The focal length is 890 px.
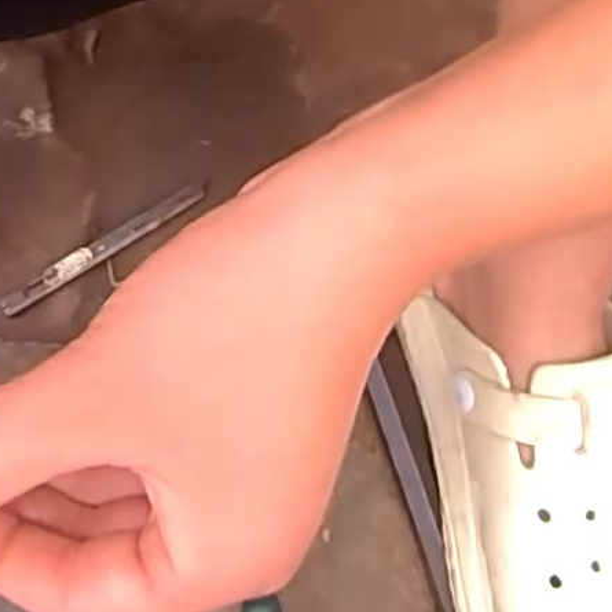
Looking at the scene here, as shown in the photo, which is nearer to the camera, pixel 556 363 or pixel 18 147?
pixel 556 363

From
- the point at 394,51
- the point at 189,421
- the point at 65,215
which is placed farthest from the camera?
the point at 394,51

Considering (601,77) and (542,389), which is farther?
(542,389)

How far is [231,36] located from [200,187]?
0.347 feet

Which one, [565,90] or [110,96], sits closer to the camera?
[565,90]

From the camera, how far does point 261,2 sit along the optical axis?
0.538 m

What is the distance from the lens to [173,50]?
1.724ft

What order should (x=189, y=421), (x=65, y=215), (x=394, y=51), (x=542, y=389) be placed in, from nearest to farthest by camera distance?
(x=189, y=421), (x=542, y=389), (x=65, y=215), (x=394, y=51)

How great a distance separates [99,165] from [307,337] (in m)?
0.343

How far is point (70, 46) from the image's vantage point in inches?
20.50

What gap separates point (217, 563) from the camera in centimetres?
18.4

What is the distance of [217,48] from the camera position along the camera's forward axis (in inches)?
20.75

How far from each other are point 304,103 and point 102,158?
12.1 centimetres

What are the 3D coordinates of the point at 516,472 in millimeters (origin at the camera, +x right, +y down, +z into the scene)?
(87, 69, 378)

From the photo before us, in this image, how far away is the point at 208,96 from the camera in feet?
1.686

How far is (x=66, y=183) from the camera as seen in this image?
0.486 m

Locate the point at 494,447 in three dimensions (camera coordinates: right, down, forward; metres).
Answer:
(0.079, 0.060, 0.385)

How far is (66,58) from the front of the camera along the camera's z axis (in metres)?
0.518

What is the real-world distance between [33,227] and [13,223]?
12 millimetres

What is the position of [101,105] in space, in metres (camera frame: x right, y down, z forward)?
(-0.119, -0.117, 0.508)

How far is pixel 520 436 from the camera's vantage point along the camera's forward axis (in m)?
0.372

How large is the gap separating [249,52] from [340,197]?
37.3 cm
